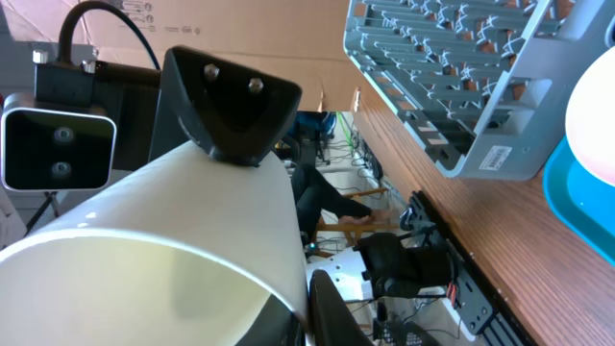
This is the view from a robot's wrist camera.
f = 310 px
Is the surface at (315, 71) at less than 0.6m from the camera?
No
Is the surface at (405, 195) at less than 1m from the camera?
Yes
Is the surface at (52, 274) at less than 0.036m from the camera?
No
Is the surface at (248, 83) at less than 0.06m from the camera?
No
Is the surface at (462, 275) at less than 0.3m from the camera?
No
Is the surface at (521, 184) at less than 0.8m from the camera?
Yes
